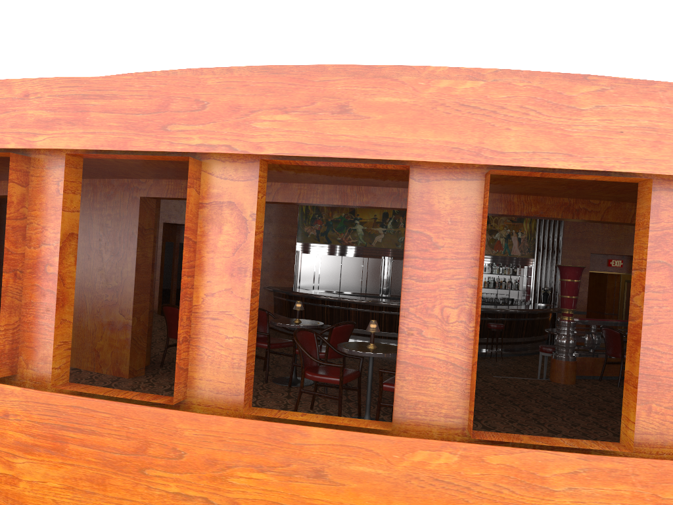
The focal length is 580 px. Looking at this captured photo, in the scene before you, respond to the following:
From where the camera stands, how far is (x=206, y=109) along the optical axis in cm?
328

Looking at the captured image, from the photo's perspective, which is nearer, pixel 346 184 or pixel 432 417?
pixel 432 417

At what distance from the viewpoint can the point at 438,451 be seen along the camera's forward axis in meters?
3.07

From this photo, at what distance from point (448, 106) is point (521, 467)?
192 cm

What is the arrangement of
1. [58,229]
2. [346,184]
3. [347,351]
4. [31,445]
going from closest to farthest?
[31,445]
[58,229]
[347,351]
[346,184]

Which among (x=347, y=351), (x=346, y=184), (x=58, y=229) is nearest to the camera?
(x=58, y=229)

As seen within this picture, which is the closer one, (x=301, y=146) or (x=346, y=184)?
(x=301, y=146)

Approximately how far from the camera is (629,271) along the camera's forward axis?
1562 centimetres

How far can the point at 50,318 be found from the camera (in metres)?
3.78

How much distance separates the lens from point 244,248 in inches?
136

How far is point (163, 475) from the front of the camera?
10.9ft

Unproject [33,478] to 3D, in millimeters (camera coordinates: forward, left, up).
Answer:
(3532, 1838, -1319)

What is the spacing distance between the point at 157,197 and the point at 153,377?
6.76 feet

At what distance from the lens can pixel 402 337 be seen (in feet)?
10.9

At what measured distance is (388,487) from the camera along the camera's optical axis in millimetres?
3098

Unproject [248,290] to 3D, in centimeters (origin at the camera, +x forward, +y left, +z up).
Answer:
(345, 52, -18)

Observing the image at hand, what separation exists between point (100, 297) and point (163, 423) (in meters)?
3.89

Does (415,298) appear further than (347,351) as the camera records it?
No

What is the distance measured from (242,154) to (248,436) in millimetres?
1622

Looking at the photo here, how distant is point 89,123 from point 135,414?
1.73 metres

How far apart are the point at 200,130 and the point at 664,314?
9.10 ft

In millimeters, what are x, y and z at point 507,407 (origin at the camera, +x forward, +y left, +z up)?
(6425, -1880, -1617)

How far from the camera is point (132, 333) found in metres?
6.58
